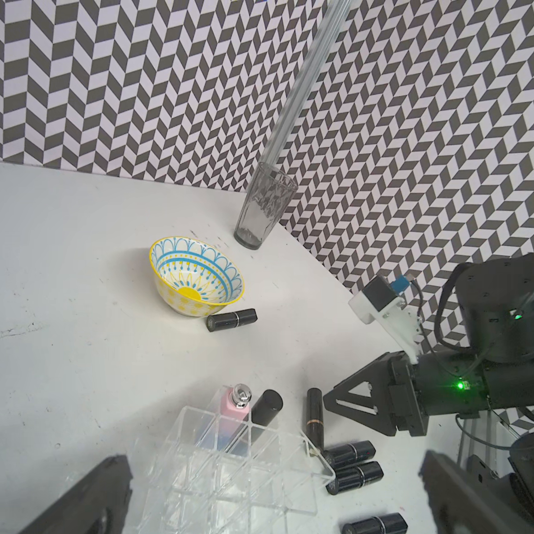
In which lateral direction, left or right, does the bowl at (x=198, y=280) sit relative to the gripper? Answer in a sentence.
Answer: To bring the tool in line with the bowl, nudge it left.
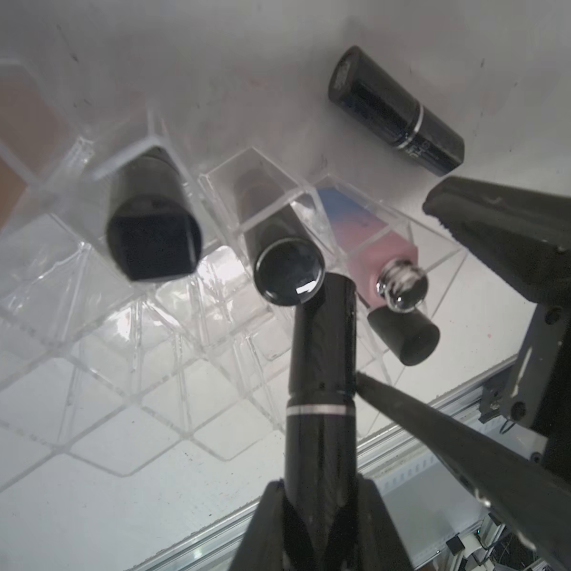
In which lateral direction, left or right, does the small black tube at (x=366, y=92) sit relative to the gripper? Answer in a sentence.
Answer: To bring the tool in line with the small black tube at (x=366, y=92), nudge it right.
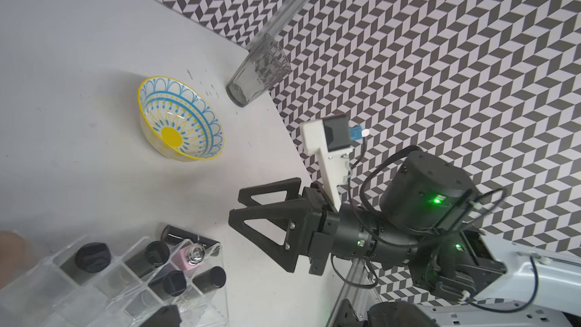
In which lateral direction, left or right, does the patterned yellow-centred bowl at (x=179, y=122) sit relative to the gripper? Answer in a sentence.
Answer: To bring the tool in line with the patterned yellow-centred bowl, nudge it left.
